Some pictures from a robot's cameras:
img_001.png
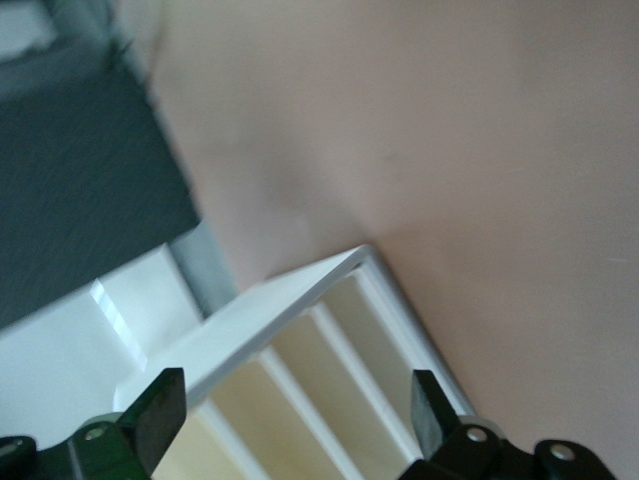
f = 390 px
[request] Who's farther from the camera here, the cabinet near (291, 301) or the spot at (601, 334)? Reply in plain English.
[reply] Comparing how far the cabinet near (291, 301) and the spot at (601, 334) are from the camera, the farther is the cabinet near (291, 301).
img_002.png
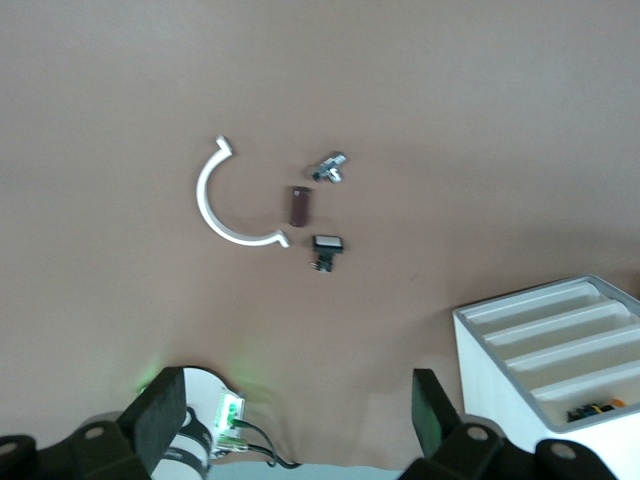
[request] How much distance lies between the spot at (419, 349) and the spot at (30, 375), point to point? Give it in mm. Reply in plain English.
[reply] Between the spot at (419, 349) and the spot at (30, 375), the distance is 745 millimetres.
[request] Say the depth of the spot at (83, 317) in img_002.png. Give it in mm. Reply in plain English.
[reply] The photo places the spot at (83, 317) in img_002.png at a depth of 682 millimetres.
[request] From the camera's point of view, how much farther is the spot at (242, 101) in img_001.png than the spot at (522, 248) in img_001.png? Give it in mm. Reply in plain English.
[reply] The range offset of the spot at (242, 101) in img_001.png beyond the spot at (522, 248) in img_001.png is 182 millimetres.
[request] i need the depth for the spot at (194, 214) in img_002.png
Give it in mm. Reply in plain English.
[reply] The spot at (194, 214) in img_002.png sits 627 millimetres from the camera.
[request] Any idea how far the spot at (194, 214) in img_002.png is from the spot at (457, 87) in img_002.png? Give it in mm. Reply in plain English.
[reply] The estimated distance from the spot at (457, 87) in img_002.png to the spot at (194, 214) in img_002.png is 456 millimetres.
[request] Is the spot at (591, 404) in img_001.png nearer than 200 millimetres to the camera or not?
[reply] no
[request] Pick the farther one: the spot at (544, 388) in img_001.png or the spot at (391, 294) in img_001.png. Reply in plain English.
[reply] Of the spot at (544, 388) in img_001.png and the spot at (391, 294) in img_001.png, the more distant from the viewpoint is the spot at (391, 294) in img_001.png.
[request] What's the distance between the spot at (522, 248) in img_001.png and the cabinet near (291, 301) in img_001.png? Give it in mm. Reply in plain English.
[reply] The segment joining the spot at (522, 248) in img_001.png and the cabinet near (291, 301) in img_001.png has a length of 204 millimetres.
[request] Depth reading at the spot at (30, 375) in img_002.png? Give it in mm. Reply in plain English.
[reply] The depth at the spot at (30, 375) in img_002.png is 719 millimetres.
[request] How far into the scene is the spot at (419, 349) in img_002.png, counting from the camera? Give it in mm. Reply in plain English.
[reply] The range from the camera to the spot at (419, 349) in img_002.png is 778 millimetres.
